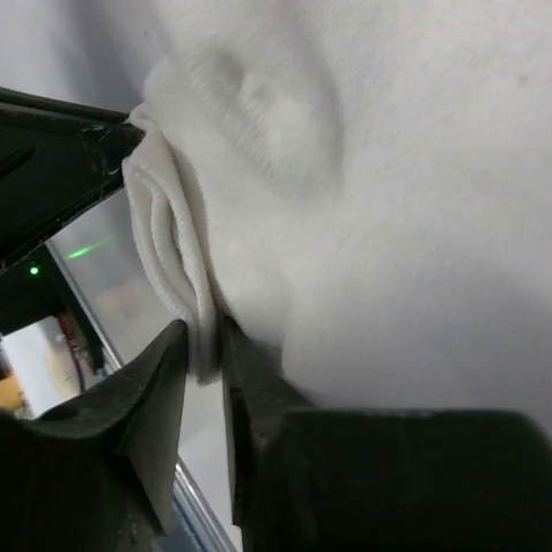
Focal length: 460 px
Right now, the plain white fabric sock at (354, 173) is 0.083 m from the gripper tips.
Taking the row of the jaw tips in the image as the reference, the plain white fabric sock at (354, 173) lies above it.
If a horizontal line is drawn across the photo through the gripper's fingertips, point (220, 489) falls below it.
